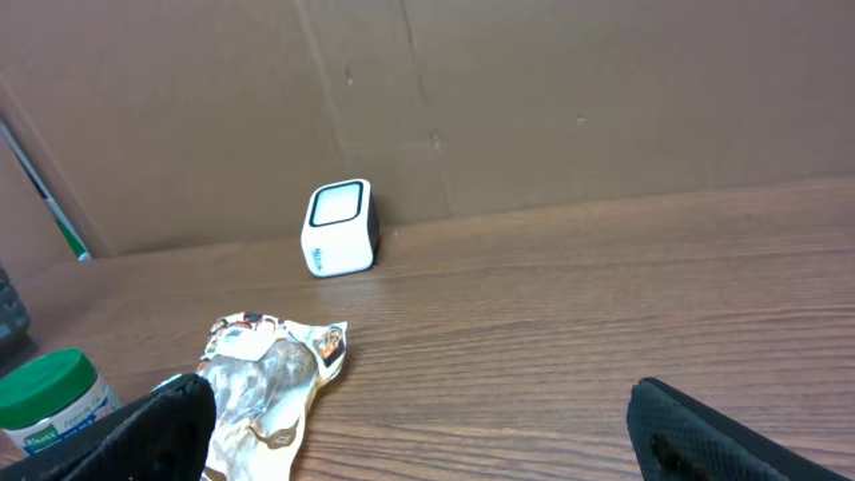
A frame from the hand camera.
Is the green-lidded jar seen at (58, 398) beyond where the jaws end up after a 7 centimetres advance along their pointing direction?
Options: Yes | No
Yes
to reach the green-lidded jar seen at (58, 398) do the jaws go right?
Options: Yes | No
No
